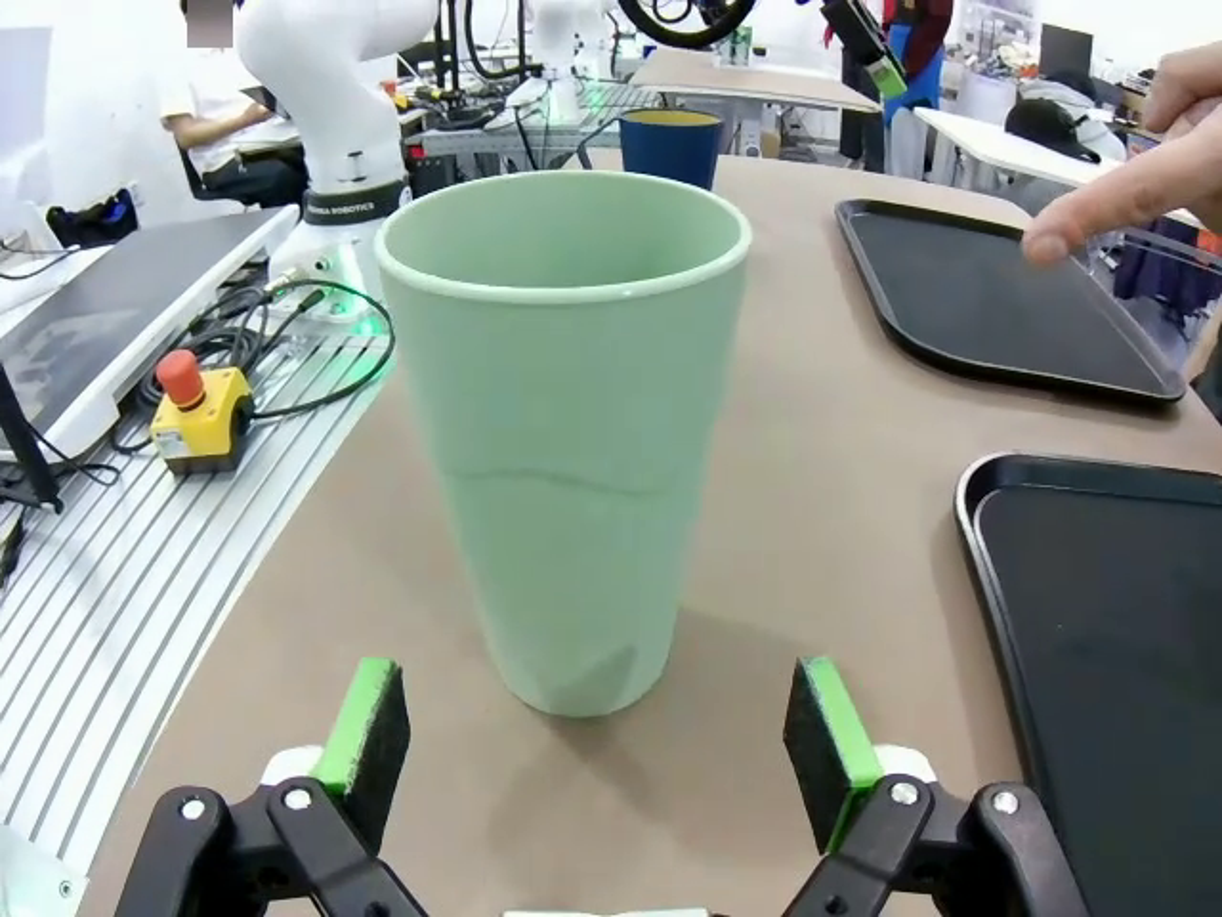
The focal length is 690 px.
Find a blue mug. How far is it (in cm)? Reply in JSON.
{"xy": [673, 144], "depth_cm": 44.9}
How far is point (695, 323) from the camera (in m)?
0.13
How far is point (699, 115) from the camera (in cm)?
47.4
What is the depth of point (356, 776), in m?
0.09
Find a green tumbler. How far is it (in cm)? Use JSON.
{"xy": [566, 304], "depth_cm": 11.9}
